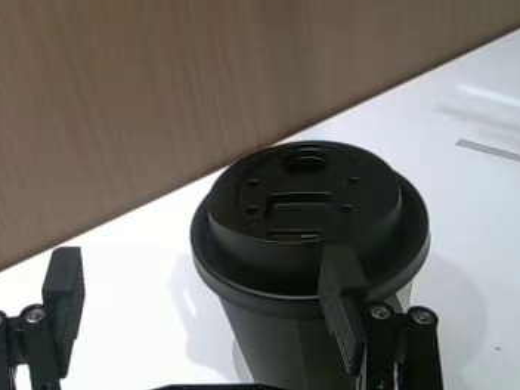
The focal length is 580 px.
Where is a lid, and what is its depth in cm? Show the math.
Pixel: (290, 200)
Endpoints: (192, 226), (425, 217)
Size in the image = sqrt((425 - 192)**2 + (226 - 217)**2) = 233 px
True size ~ 8.2 cm
Depth = focal length * true size / size in the image = 580 * 8.2 / 233 = 20.4 cm
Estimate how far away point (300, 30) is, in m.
0.427
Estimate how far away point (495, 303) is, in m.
0.279
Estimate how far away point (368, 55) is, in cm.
46.7
